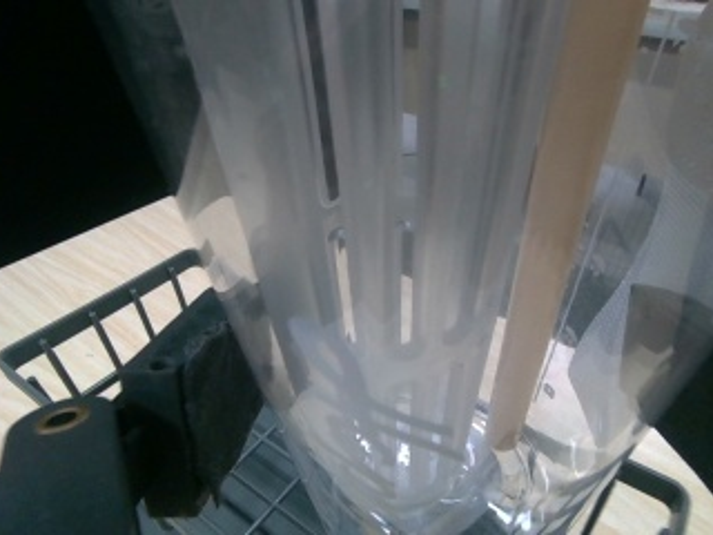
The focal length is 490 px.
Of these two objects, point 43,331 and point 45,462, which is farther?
point 43,331

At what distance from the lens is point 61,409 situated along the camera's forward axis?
0.215 feet

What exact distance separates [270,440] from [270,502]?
0.036 m

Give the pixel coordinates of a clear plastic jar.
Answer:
(455, 268)

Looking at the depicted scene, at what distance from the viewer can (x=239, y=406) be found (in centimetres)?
8.5

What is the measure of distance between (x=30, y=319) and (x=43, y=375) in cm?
6.7

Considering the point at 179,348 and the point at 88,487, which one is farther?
the point at 179,348

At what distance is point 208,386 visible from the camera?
7.4 cm

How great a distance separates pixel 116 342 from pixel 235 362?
31.0 centimetres

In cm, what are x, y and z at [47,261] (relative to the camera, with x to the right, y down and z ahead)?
(-26.4, -0.5, 44.1)

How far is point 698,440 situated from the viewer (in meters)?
0.073

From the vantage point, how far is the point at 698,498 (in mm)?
235

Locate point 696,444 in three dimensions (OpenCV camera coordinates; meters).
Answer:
(0.056, 0.029, 0.074)

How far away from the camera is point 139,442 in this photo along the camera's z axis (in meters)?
0.067

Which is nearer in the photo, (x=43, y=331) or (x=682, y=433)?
(x=682, y=433)

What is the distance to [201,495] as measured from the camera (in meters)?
0.073

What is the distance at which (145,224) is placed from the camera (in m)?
0.487

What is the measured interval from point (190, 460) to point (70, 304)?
1.228 ft
